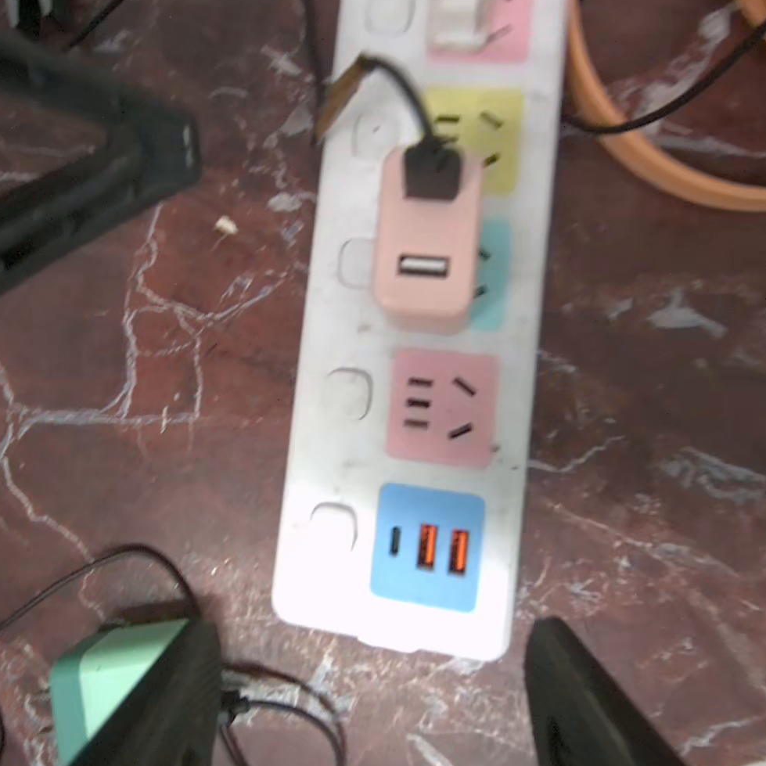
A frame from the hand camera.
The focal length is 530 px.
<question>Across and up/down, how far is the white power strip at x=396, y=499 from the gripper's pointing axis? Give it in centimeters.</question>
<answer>Aligning the claw with the white power strip at x=396, y=499 in gripper coordinates takes 0.7cm to the right and 3.1cm down.</answer>
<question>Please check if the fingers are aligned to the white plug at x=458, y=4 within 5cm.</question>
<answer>No</answer>
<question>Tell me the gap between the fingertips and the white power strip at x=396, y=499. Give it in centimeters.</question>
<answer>Right now, the white power strip at x=396, y=499 is 7.7cm from the gripper tips.</answer>
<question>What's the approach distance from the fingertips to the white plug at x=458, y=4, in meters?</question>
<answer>Moving straight along its axis, the tool tip reaches the level of the white plug at x=458, y=4 after 0.140m.</answer>
